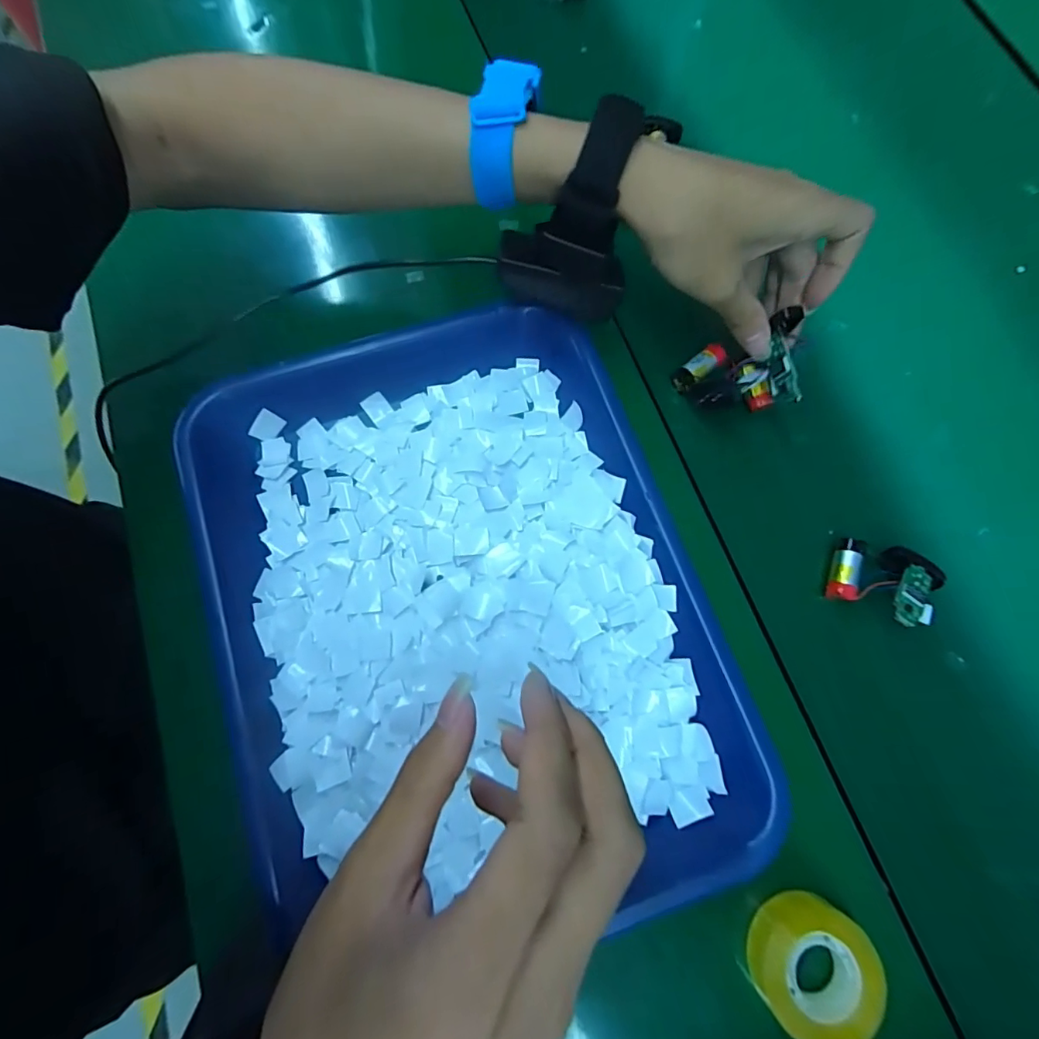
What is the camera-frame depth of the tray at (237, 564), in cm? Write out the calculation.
Edges: (540, 309), (616, 932)
Physical size across the view ≈ 34.5 cm
Size in the image = √((616 - 540)² + (932 - 309)²) = 628 px
Focal length ≈ 500 px
Distance from the camera = focal length × physical size / size in the image = 500 × 34.5 / 628 = 27.5 cm
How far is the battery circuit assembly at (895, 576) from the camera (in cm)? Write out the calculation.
Edges: (832, 549), (944, 586)
Physical size across the view ≈ 6.8 cm
Size in the image = √((944 - 832)² + (586 - 549)²) = 118 px
Distance from the camera = focal length × physical size / size in the image = 500 × 6.8 / 118 = 28.8 cm
